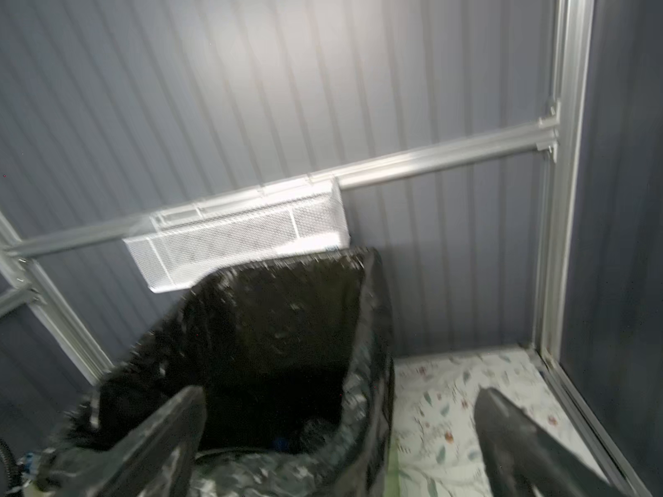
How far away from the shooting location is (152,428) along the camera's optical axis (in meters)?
0.075

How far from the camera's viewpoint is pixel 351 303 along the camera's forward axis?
44.6 centimetres

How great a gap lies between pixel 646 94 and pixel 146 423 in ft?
1.722

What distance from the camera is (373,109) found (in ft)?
1.563

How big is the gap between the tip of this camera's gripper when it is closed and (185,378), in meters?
0.367

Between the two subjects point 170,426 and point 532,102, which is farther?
point 532,102

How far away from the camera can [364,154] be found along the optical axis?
512 millimetres

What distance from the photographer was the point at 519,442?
0.072 metres

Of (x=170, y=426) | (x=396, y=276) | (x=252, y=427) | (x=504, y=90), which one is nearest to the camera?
(x=170, y=426)

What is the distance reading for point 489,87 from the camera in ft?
1.445

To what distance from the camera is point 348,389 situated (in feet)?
0.705

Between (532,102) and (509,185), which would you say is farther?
(509,185)

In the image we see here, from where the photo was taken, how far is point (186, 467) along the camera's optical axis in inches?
3.41

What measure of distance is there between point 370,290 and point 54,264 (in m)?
0.846

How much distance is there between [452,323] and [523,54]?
51.1cm

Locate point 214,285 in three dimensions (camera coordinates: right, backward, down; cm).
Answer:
(-19.1, -46.6, 5.6)

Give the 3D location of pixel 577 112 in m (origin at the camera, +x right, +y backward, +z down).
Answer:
(0.382, -0.415, -0.198)

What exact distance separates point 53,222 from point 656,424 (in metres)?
1.169

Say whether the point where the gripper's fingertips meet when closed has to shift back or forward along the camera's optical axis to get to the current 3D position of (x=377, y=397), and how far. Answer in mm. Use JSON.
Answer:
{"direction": "forward", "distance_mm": 115}

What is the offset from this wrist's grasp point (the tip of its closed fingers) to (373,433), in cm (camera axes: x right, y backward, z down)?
(2.7, -10.2, 7.3)

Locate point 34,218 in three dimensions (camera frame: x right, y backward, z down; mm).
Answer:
(-687, -668, -66)

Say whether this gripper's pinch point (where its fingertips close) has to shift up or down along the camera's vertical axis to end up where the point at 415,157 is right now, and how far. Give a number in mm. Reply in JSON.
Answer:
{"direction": "up", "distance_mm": 203}

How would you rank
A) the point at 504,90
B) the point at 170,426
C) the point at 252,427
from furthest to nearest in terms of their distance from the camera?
the point at 252,427 → the point at 504,90 → the point at 170,426

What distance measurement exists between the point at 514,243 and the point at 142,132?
2.493ft

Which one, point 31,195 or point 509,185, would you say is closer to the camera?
point 509,185

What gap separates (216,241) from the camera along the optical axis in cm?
49.8

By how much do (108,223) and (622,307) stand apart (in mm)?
974
